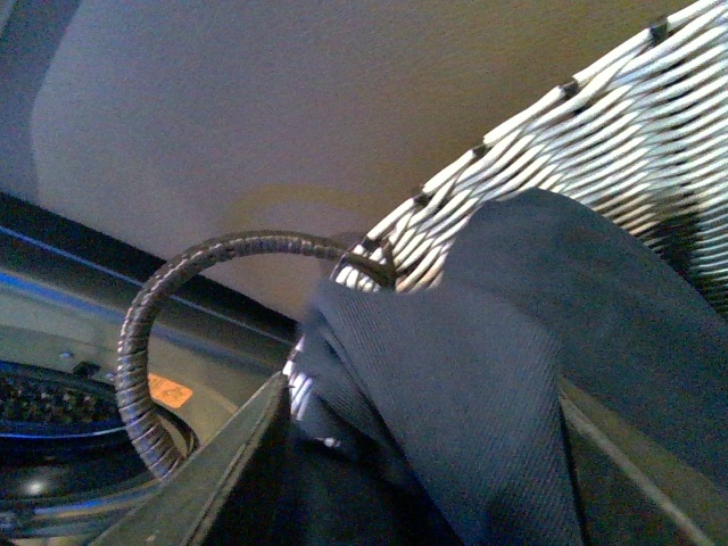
forward gap from fingertips along the approach axis to the woven basket at (590,148):
5.6 inches.
fingertips to the navy clothes at (489,377):
0.8 inches.
the woven basket at (590,148) offset left or right of the fingertips:
3.9 inches to the right.
